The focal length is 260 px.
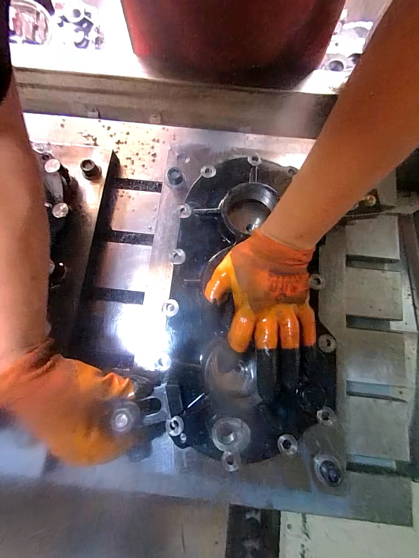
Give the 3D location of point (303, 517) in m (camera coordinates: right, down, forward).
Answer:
(0.285, 0.722, 0.772)

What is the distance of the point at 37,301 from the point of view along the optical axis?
0.860 feet

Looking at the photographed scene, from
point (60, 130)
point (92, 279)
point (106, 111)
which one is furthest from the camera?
point (106, 111)

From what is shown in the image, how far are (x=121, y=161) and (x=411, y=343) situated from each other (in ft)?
2.124

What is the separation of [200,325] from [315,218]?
18.6 centimetres

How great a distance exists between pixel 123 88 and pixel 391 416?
0.866 meters

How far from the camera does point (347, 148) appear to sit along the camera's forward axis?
0.229 metres

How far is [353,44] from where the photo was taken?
1.188 m

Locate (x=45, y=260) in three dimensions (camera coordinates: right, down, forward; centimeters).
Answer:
(-18.0, -2.0, 28.1)

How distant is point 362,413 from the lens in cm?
37.1

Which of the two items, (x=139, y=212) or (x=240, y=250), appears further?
(x=139, y=212)

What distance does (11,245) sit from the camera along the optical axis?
9.58 inches

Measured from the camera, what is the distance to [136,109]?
692mm

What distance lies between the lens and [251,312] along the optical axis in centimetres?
27.5

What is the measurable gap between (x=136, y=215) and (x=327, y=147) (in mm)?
314

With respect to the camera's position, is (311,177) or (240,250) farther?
(240,250)

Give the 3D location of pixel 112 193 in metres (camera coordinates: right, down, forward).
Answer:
(-0.171, -0.151, 0.450)

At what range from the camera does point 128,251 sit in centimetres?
42.9

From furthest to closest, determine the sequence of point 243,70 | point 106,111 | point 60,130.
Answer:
point 106,111, point 243,70, point 60,130

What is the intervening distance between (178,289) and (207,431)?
179mm

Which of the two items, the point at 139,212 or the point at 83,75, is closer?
the point at 139,212

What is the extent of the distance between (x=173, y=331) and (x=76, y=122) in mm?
445

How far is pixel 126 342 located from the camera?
0.461 metres
